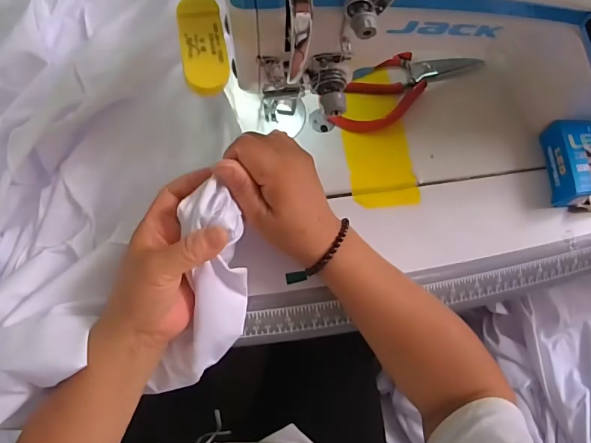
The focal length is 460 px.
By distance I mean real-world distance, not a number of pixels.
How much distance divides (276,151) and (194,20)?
0.110 meters

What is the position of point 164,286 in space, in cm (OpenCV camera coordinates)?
(-8.5, 4.4, 29.3)

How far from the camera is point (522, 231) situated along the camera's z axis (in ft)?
1.337

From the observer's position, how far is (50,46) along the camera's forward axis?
1.426 ft

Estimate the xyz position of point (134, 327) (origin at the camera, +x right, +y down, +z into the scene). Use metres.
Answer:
(-0.107, 0.073, 0.293)

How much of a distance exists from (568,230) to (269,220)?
317mm

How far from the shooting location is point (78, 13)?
44.8 cm

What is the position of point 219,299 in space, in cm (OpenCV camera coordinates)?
(-5.3, 5.6, 32.3)

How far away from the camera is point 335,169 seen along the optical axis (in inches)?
16.47

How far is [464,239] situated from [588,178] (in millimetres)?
149

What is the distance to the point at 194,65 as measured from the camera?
244 millimetres

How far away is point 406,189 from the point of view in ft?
1.372

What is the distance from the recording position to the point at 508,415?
0.296 metres

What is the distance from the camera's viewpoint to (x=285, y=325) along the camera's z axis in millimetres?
391

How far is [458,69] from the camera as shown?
0.446m

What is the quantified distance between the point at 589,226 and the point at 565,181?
0.229ft
